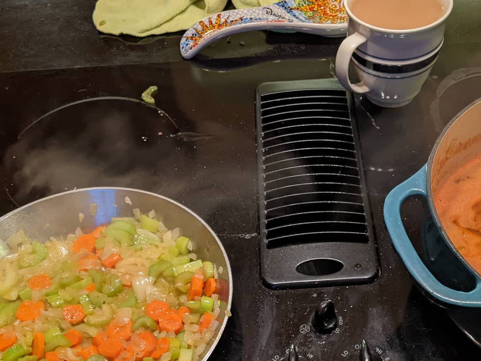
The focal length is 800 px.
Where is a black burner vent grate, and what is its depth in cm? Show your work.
Location: (309, 177)
Endpoints: (298, 82), (319, 281)
Size in pixels = sqrt((319 - 298)**2 + (281 - 82)**2) = 200 px
Real size ~ 21.8 cm
Distance = focal length * real size / size in pixels = 800 * 21.8 / 200 = 87.2 cm
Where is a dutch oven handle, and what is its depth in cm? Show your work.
Location: (416, 263)
Endpoints: (389, 193), (475, 307)
Size in pixels = sqrt((475 - 389)**2 + (307 - 193)**2) = 143 px
Real size ~ 12.2 cm
Distance = focal length * real size / size in pixels = 800 * 12.2 / 143 = 68.3 cm
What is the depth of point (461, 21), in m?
1.028
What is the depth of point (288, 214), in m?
0.840
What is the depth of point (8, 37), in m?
1.016
